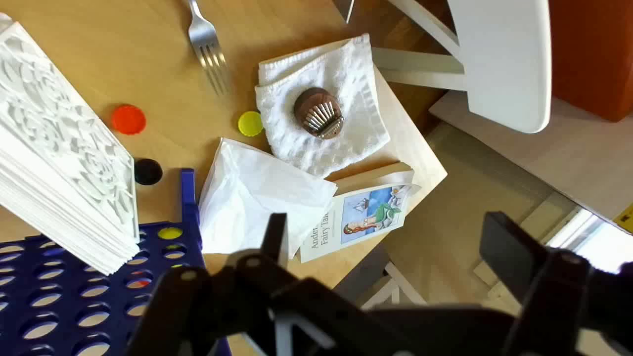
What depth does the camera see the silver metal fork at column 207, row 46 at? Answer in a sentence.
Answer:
I'd say 37.8 cm.
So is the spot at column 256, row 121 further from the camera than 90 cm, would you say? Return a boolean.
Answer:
false
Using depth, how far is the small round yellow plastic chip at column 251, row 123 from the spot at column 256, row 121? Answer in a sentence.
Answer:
The distance is about 0.6 cm.
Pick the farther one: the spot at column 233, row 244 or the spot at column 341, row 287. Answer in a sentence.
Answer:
The spot at column 341, row 287 is the more distant one.
